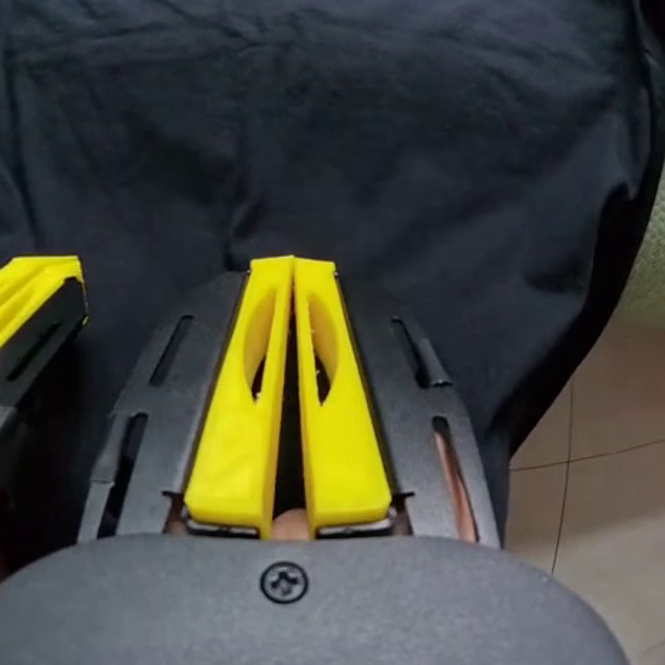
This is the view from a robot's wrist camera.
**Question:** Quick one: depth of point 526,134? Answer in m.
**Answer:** 0.216 metres

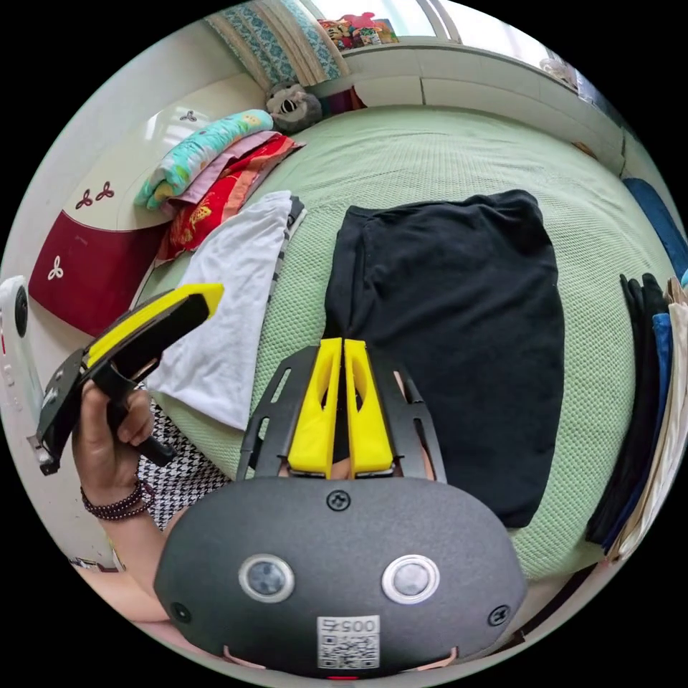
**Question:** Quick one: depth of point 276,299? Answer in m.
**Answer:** 0.305 metres

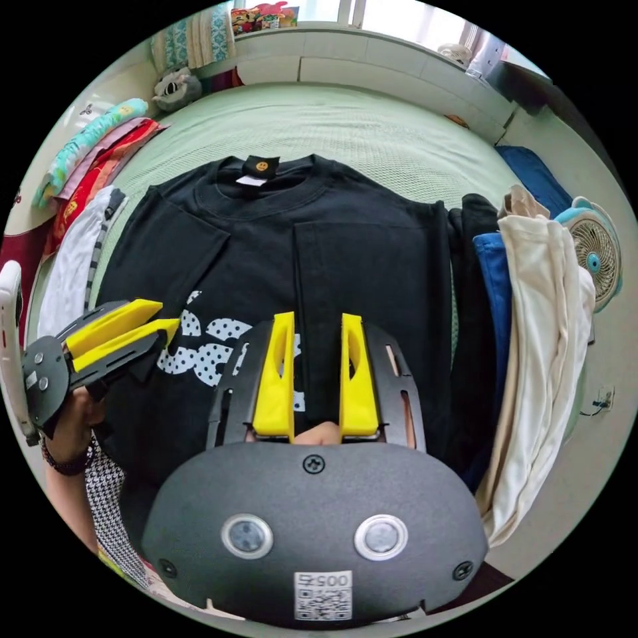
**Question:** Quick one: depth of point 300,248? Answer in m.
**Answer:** 0.210 metres

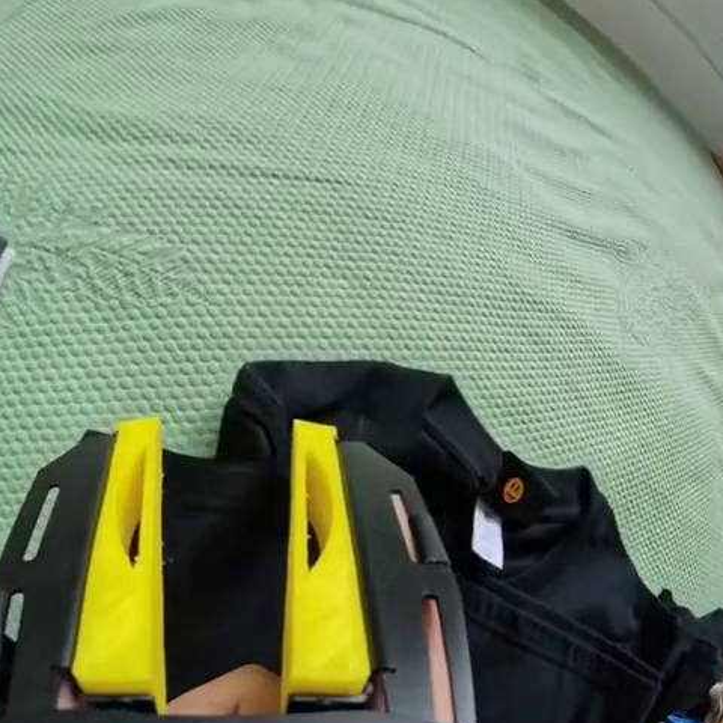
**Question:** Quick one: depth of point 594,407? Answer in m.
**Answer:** 0.355 metres

